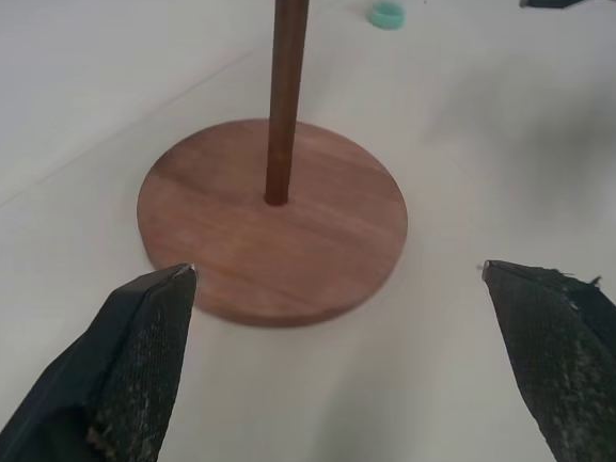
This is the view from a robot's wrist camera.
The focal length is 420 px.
The distance from the camera to the surface at (278, 381) is 6.7 in.
The distance between the lens and the surface at (320, 270) is 7.7 in.
Of the surface at (609, 355) and the surface at (171, 227), the more remote from the camera is the surface at (171, 227).
For the surface at (584, 372) versus the surface at (161, 205), closer to the camera is the surface at (584, 372).
